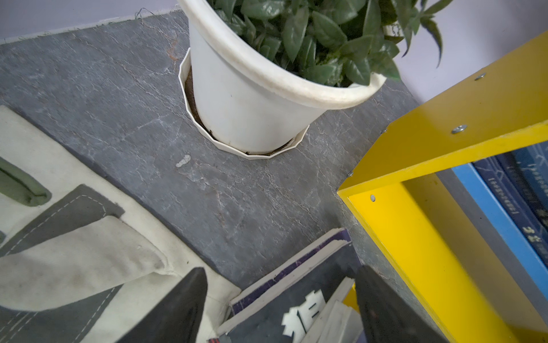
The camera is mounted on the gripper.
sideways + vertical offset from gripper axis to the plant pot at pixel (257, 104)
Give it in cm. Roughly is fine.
Left 1cm; up 7cm

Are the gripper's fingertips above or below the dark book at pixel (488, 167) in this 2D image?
Below

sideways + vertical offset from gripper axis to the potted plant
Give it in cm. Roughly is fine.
Right 1cm; up 9cm

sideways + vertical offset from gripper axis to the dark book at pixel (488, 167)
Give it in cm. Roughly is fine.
Right 16cm; up 3cm

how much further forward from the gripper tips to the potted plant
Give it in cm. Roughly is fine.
About 7cm

